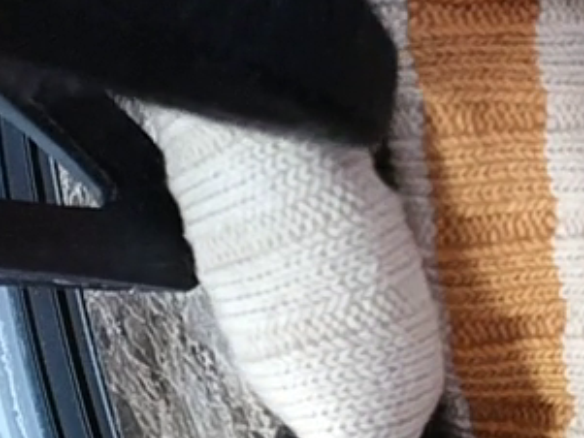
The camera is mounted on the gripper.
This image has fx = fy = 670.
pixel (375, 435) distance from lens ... 7.1 cm
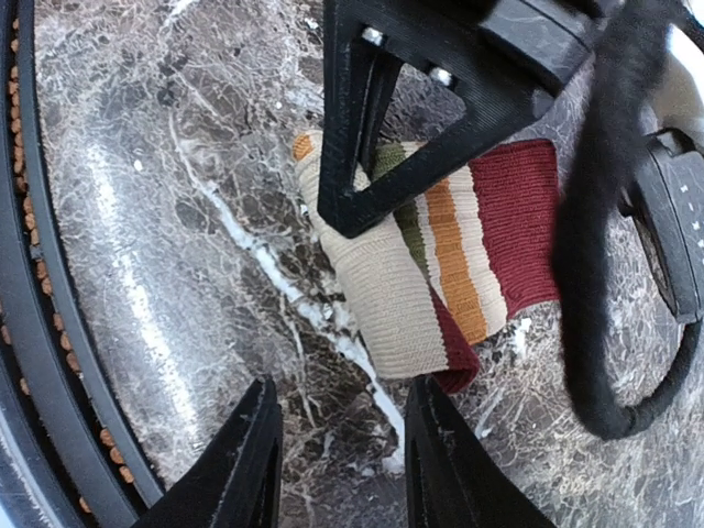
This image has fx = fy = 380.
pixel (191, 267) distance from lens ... 13.6 cm
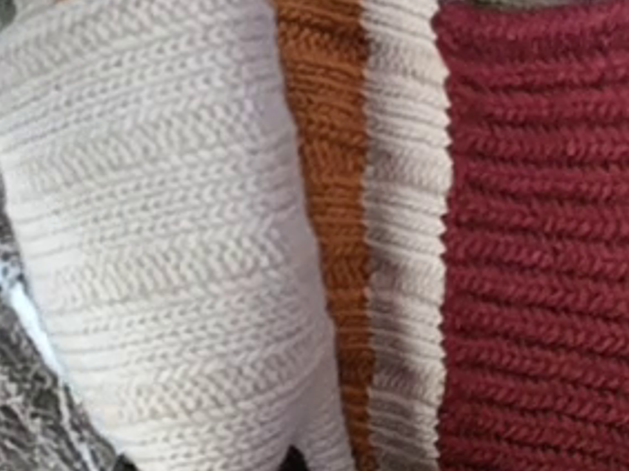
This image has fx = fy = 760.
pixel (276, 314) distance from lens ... 7.2 cm
